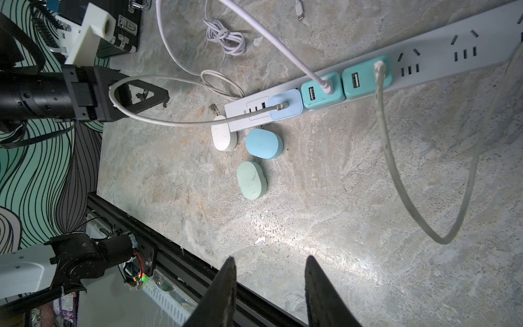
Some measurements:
Input: Which direction, left or right as seen by the camera, moves the power strip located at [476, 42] horizontally farther from the pale blue charger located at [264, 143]?
Output: Right.
Input: To move the view from the pale blue charger over to the power strip, should the frame pan right or left?
Output: Right.
